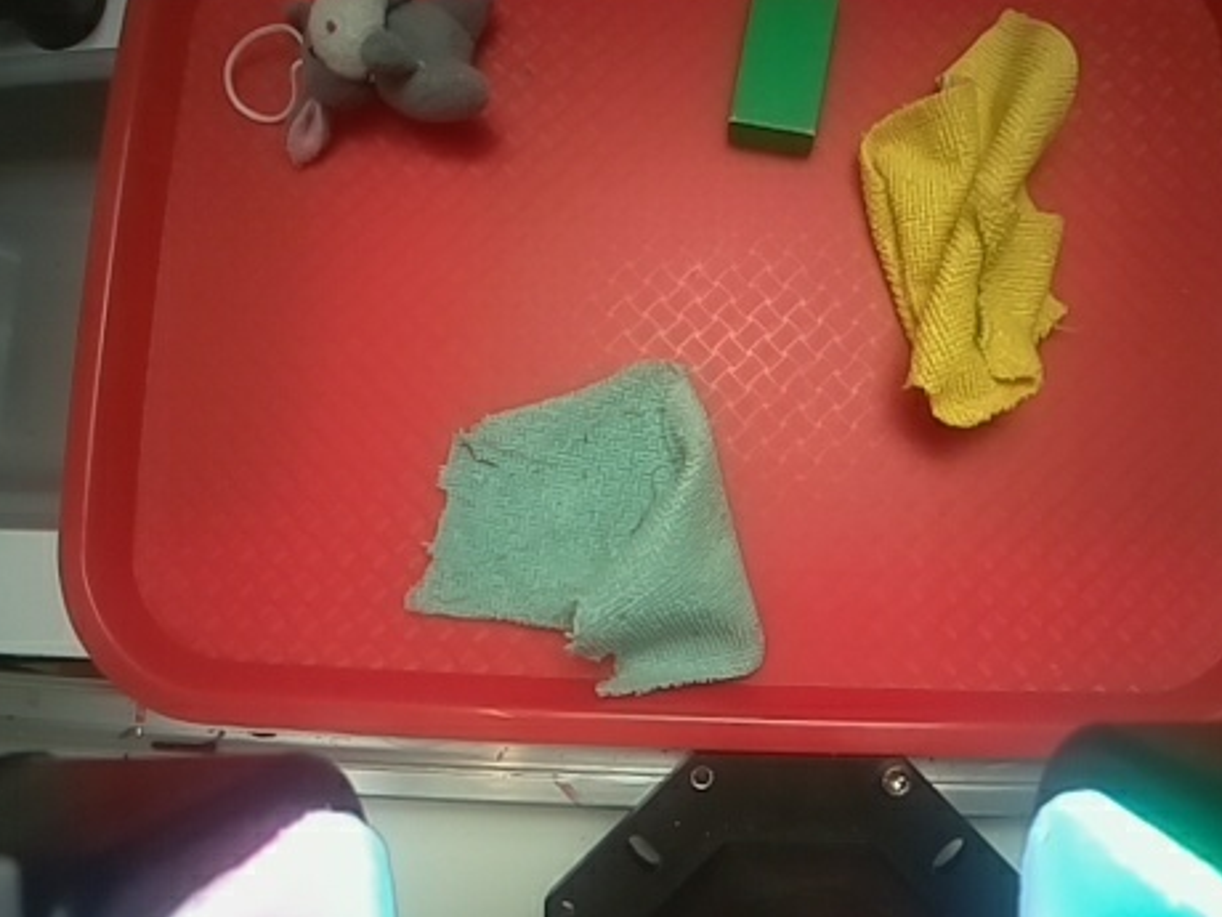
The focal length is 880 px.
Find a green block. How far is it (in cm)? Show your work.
Pixel: (787, 59)
Endpoints: (742, 53), (831, 68)
Size in the image = sqrt((831 - 742)^2 + (68 - 53)^2) = 90 px
Real size: about 3.1 cm
Depth = focal length * real size / size in the image = 880 * 3.1 / 90 = 30.3 cm
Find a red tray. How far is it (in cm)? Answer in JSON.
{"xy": [168, 604], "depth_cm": 29.4}
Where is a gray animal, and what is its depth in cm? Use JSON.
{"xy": [391, 49], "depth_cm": 26.3}
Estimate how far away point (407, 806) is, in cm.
28.8
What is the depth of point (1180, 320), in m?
0.29
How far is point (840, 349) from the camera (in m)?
0.30
